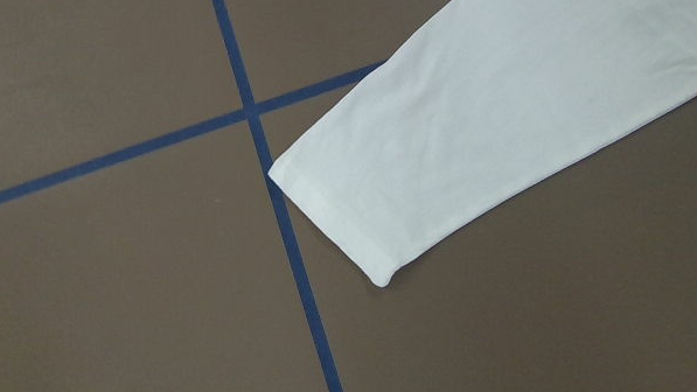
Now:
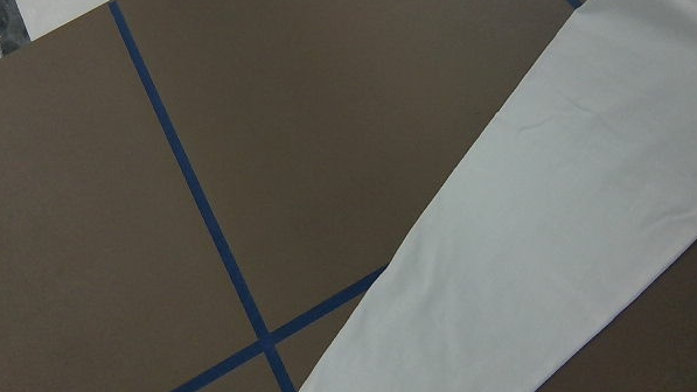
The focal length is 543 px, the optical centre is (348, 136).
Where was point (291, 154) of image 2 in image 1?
out of view
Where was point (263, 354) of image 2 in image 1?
[246, 121]
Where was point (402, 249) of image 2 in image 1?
[404, 47]
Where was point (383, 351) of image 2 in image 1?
[365, 139]
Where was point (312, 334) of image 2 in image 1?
[298, 111]
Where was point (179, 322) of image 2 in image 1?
[166, 76]
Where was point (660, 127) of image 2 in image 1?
out of view
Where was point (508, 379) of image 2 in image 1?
[480, 186]
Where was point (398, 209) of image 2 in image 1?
[409, 7]
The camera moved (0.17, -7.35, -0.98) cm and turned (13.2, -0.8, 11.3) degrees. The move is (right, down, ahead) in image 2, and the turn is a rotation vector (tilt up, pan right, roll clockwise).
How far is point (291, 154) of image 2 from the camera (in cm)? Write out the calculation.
Match in image 1: out of view, so can't triangulate
Depth: about 50.2 cm
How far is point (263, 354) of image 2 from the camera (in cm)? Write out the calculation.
Match in image 1: (246, 121)
Lens distortion: small
Corrected for the turn = (246, 121) rotated by (-13.2, 0.8, -11.3) degrees = (263, 267)
Shift in y = 267 - 354 = -87 px
Pixels from centre = 267 - 136 = 131 px
Depth = (focal length * move down - pixels from centre * move ahead) / shift = (543 * (-7.35) - 131 * (-0.98)) / (-87) = (-3991.05 - (-128.38)) / (-87) = -3862.67 / (-87) = 44.4 cm
